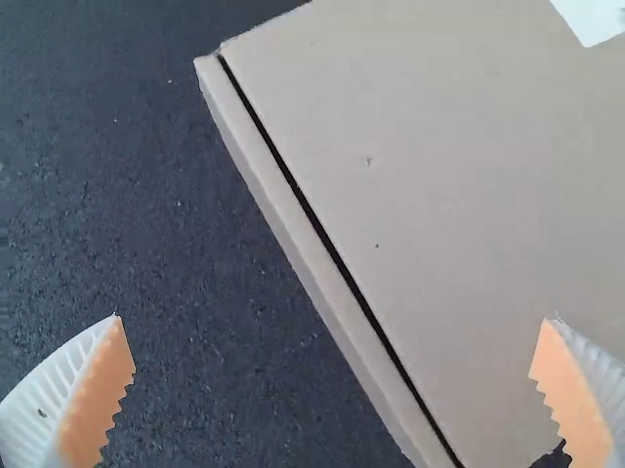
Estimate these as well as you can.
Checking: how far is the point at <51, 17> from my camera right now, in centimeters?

Close to 21.3 cm.

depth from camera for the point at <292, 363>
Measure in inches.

Somewhere near 8.1 in.

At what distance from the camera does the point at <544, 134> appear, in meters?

I'd say 0.122 m.

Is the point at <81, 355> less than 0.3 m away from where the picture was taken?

yes

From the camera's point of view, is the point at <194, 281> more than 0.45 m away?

no

